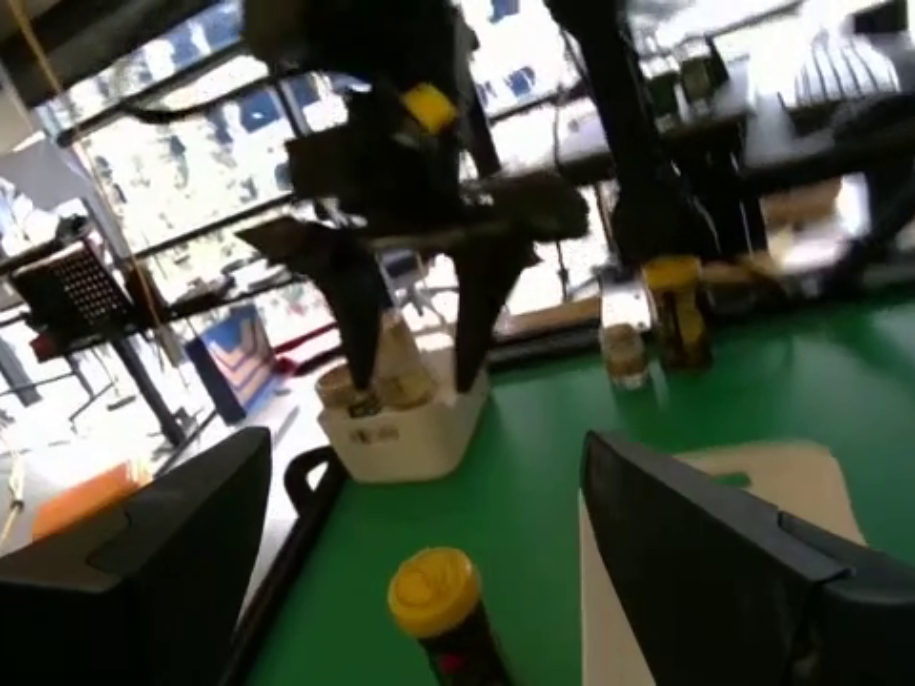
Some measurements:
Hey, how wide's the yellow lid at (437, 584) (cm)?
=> 4.7
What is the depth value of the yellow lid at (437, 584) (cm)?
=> 32.3
